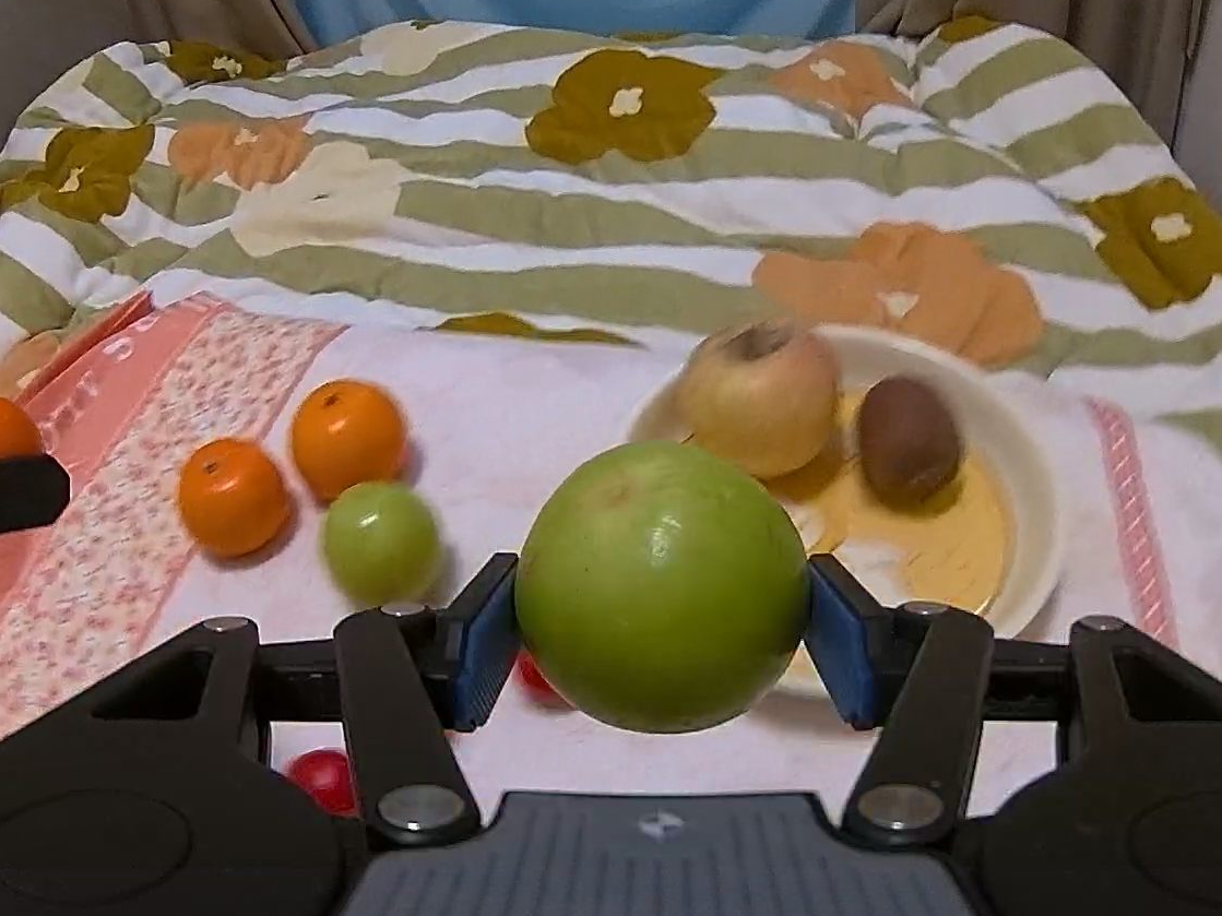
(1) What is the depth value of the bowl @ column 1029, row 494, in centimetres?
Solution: 33.2 centimetres
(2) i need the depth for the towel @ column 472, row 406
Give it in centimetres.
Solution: 42.3 centimetres
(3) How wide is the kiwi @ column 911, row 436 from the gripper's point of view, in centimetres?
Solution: 4.9 centimetres
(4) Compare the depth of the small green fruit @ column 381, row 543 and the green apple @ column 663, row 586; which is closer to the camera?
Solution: the green apple
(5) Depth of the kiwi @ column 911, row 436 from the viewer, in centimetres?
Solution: 33.9 centimetres
